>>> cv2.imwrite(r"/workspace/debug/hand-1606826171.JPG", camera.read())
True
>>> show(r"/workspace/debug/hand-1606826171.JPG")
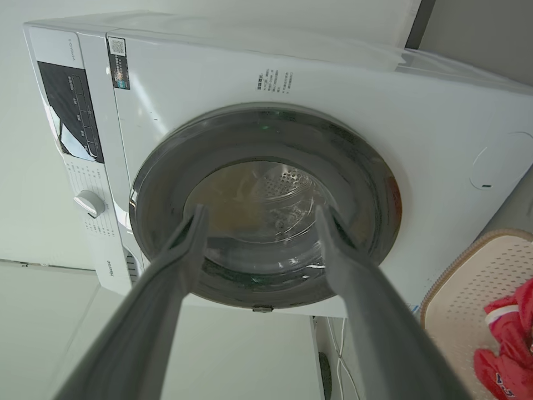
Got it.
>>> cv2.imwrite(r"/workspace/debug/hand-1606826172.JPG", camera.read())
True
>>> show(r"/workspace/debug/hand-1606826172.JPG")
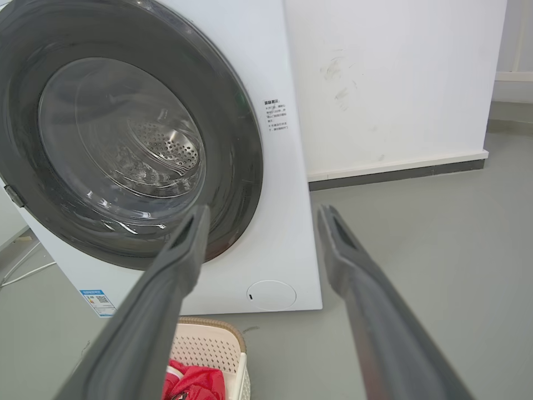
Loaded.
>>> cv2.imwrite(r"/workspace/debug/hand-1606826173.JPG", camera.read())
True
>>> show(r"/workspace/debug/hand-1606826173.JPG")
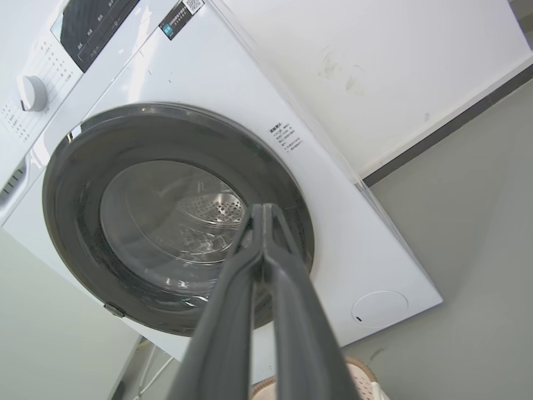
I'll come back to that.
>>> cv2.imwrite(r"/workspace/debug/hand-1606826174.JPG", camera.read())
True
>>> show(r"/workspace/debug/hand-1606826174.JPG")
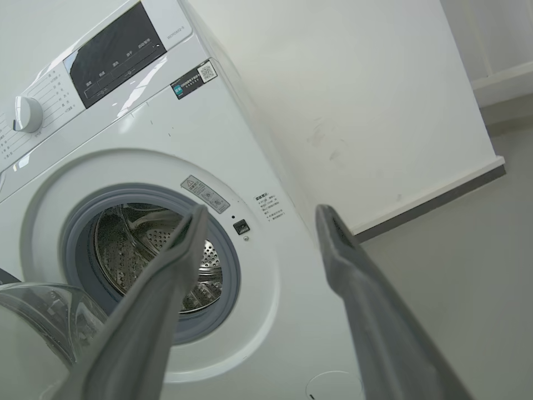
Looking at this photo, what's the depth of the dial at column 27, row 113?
39.6 cm.

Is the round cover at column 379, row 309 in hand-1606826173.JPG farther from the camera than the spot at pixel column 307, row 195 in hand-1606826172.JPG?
Yes.

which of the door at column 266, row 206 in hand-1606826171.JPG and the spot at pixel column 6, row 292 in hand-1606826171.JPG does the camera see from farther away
The spot at pixel column 6, row 292 in hand-1606826171.JPG.

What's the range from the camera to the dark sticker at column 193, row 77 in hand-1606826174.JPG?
38.2 cm.

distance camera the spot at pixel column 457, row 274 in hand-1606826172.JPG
71.0 cm.

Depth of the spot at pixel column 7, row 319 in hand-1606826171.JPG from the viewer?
116.4 cm.

